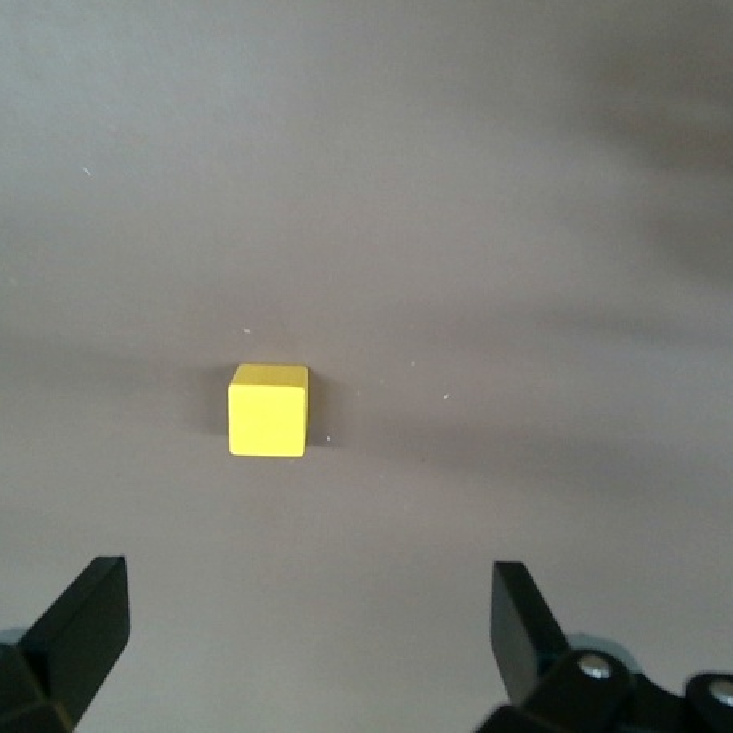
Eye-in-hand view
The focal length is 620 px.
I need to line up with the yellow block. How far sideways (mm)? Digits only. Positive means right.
-44
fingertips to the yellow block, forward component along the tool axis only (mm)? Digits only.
244
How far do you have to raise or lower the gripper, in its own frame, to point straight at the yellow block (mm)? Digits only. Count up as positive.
+2
